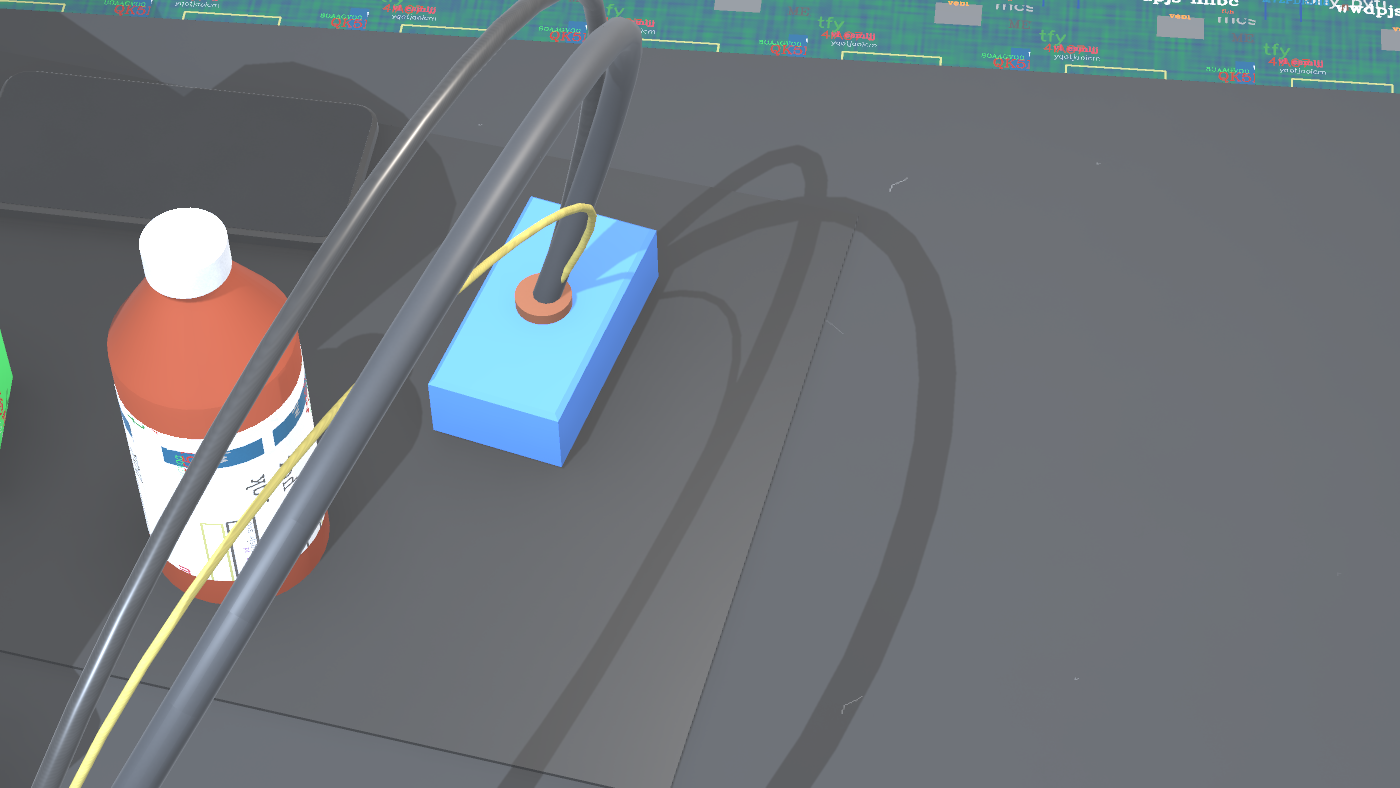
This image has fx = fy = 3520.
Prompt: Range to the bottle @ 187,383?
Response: 1.2 meters

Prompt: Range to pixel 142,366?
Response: 1.2 meters

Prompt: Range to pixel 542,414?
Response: 1.3 meters

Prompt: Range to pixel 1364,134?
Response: 1.4 meters

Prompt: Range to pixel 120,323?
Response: 1.2 meters

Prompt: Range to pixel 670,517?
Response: 1.3 meters

